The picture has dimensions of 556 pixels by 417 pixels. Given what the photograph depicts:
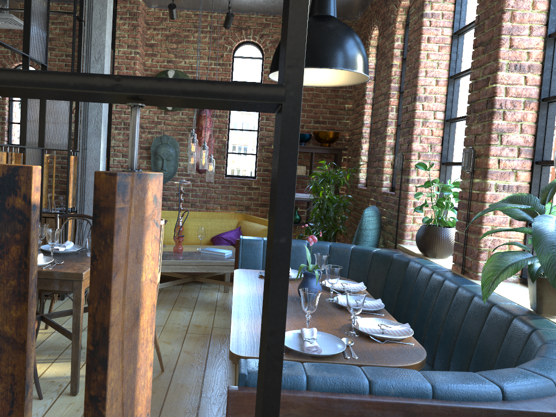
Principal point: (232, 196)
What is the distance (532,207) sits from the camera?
207 centimetres

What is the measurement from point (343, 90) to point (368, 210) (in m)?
2.63

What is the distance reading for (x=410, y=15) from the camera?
4.06m

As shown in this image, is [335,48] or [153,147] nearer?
[335,48]

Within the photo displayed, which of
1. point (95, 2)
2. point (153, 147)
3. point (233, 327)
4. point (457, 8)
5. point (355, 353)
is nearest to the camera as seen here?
point (355, 353)

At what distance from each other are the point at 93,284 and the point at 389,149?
4.61 m

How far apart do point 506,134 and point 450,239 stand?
0.91 metres

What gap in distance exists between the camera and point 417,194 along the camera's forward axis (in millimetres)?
3586

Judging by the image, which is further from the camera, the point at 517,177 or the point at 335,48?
the point at 517,177

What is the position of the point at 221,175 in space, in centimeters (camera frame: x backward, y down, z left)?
(-622, -27, 15)

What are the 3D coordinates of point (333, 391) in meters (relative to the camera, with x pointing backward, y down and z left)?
(-1.29, 0.53, -0.27)

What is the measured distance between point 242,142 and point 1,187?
6.07 metres

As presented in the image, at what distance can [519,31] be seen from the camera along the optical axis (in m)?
2.60

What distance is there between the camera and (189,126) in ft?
20.3

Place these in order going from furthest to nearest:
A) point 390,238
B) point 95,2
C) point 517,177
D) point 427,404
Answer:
point 95,2
point 390,238
point 517,177
point 427,404

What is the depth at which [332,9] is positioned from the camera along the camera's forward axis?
2433 millimetres

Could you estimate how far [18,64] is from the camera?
6218mm

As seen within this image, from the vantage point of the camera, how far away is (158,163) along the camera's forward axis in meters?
6.13

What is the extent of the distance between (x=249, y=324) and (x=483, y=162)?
162 cm

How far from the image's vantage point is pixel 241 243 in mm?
3704

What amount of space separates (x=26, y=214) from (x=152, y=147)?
19.5ft

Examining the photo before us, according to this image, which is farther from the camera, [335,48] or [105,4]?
[105,4]

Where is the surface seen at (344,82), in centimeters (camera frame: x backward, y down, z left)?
(-269, -64, -63)
